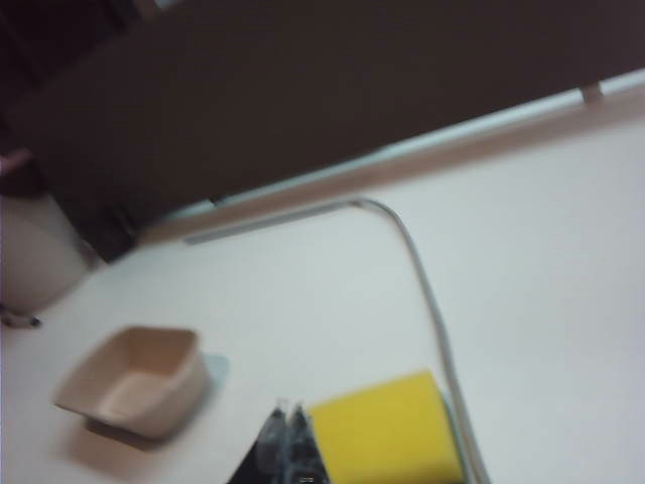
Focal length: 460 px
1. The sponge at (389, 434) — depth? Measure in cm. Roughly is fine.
Roughly 29 cm.
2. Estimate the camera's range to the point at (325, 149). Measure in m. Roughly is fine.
Roughly 0.73 m.
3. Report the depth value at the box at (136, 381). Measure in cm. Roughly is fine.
Roughly 54 cm.
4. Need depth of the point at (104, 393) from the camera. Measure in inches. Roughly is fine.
Roughly 20 in.
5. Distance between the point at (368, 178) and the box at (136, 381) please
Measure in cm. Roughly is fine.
Roughly 42 cm.
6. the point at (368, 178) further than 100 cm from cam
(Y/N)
N.
